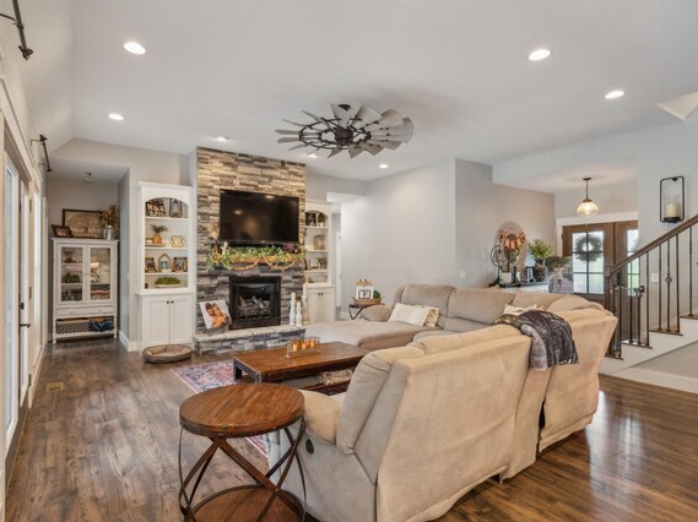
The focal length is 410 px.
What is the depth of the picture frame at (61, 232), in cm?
663.3
